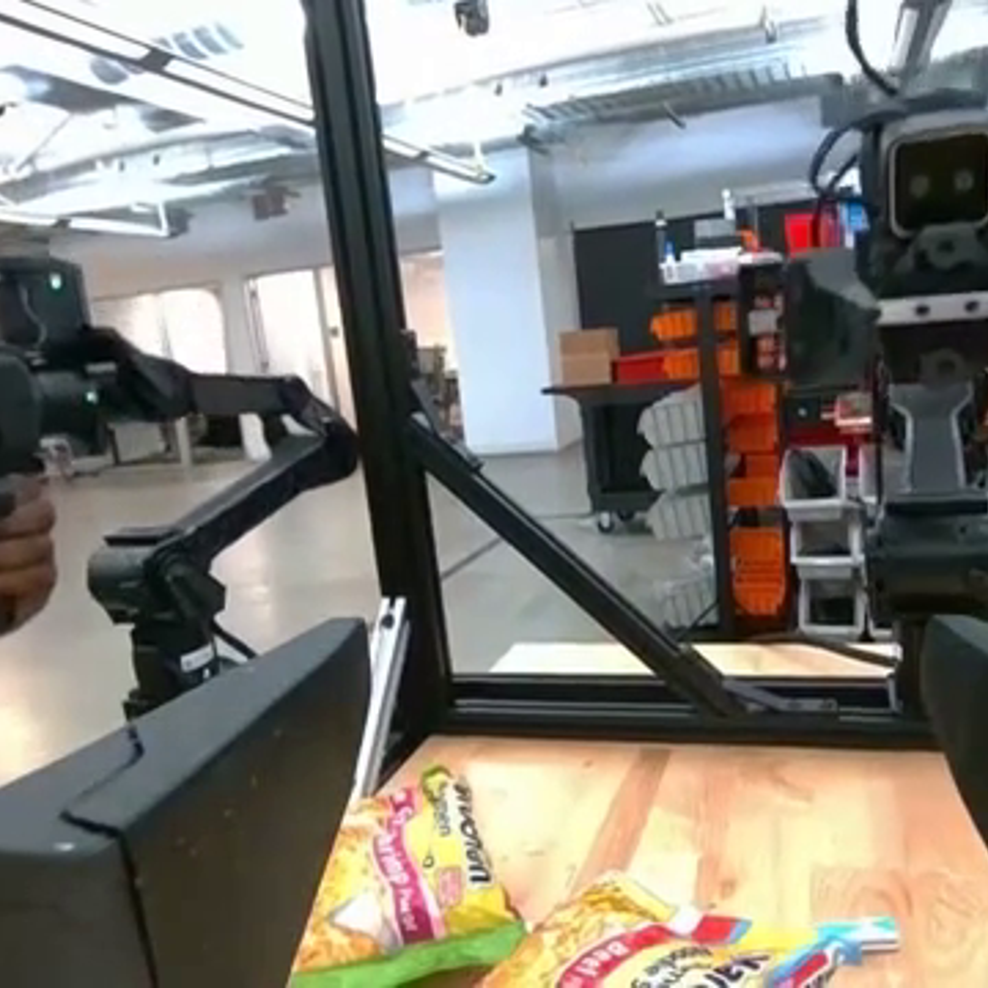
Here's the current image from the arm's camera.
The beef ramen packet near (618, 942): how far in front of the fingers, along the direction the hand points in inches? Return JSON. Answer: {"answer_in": 6.7}
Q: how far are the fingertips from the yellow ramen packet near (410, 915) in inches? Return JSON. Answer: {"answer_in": 13.6}
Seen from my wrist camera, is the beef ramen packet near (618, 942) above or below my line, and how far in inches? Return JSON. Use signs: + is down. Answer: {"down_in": 9.2}
